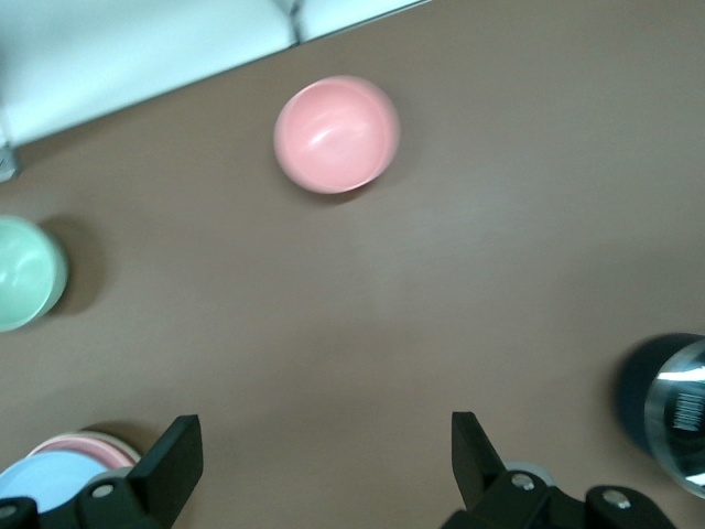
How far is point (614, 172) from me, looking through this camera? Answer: approx. 54.1 cm
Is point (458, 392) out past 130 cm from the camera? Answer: no
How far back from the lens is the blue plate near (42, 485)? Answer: approx. 50.3 cm
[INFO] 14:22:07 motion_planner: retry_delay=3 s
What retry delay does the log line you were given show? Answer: The log shows a retry delay of 3 s.
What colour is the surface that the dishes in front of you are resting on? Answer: The surface is brownish-grey.
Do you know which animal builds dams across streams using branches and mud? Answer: Beavers build dams across streams using branches and mud.
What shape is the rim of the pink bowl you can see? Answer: Its rim is round.
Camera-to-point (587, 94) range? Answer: approx. 53.7 cm
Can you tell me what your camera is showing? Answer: I see a brownish-grey surface with a pink bowl, a mint green bowl or cup, a small stack of pastel dishes and a dark cylindrical object with a shiny rim, with my black gripper fingers at the bottom edge.
